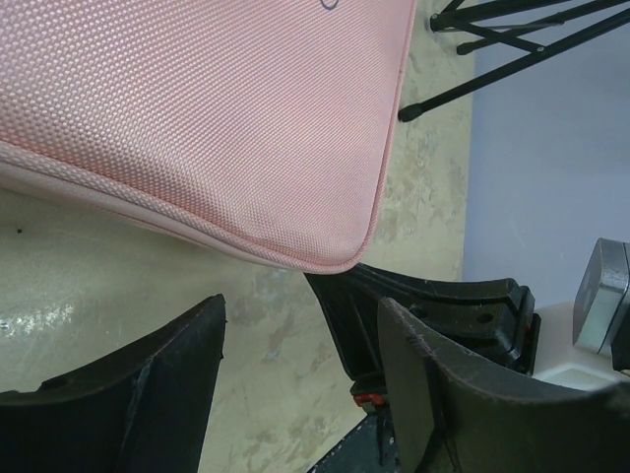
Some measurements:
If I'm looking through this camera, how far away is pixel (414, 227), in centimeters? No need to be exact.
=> 55 centimeters
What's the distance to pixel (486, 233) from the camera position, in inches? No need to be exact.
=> 30 inches
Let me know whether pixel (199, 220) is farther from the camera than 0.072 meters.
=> yes
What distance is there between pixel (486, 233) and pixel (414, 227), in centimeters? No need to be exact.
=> 28 centimeters
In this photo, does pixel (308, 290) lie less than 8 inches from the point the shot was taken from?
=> no
